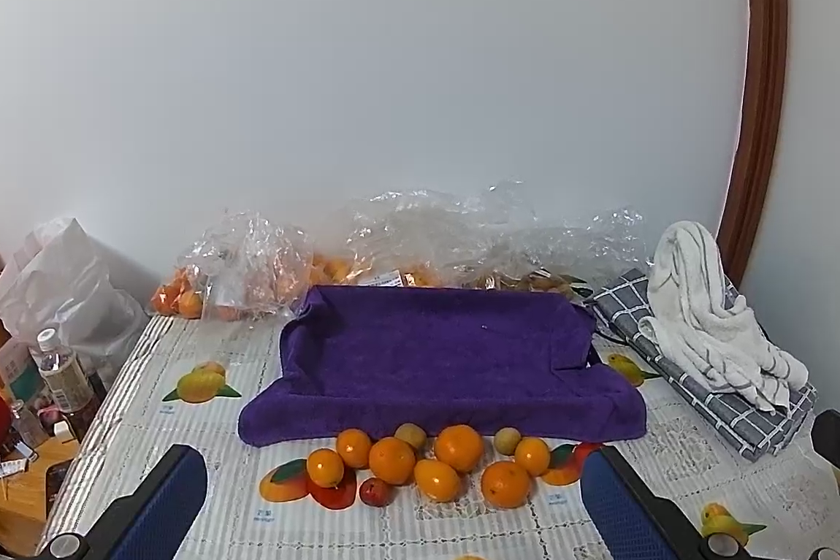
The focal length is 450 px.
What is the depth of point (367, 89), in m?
0.552
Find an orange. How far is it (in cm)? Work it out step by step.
Location: (461, 447)
Edges: (439, 433), (480, 459)
Span in pixels = sqrt((480 - 439)^2 + (459 - 433)^2) = 49 px
Physical span: about 4.1 cm
Distance = focal length * physical span / span in pixels = 450 * 4.1 / 49 = 37.7 cm
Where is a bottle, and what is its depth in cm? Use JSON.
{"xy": [59, 366], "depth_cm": 46.1}
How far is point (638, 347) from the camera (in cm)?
51.1
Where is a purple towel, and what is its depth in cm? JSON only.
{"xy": [367, 359], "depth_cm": 49.5}
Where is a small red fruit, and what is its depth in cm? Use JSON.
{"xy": [375, 491], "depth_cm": 33.9}
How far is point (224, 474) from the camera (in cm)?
36.0
